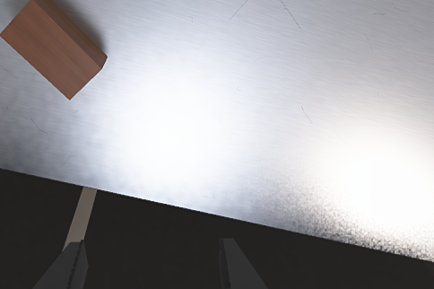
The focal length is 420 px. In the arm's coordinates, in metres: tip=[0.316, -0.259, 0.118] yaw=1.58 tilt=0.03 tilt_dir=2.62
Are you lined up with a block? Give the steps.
Block: at (54, 45)
Spot straight below the gripper: (159, 87)
Error right in the image ≈ -0.066 m
Error up in the image ≈ 0.041 m
Image right, in the arm's axes = (cos(yaw), sin(yaw)) = (cos(1.58), sin(1.58)) = (-0.009, 1.000)
Image up, in the arm's axes = (-sin(yaw), cos(yaw)) = (-1.000, -0.009)
Move = error right · image right + error up · image up = -0.066 · (-0.009, 1.000) + 0.041 · (-1.000, -0.009) = (-0.040, -0.066) m
Target = tip + move = (0.316, -0.259) + (-0.040, -0.066) = (0.276, -0.325) m
Length of the move = √((-0.040)² + (-0.066)²) = 0.077 m
Lined up (within 0.02 m)? 0.077 ≥ 0.02, so no
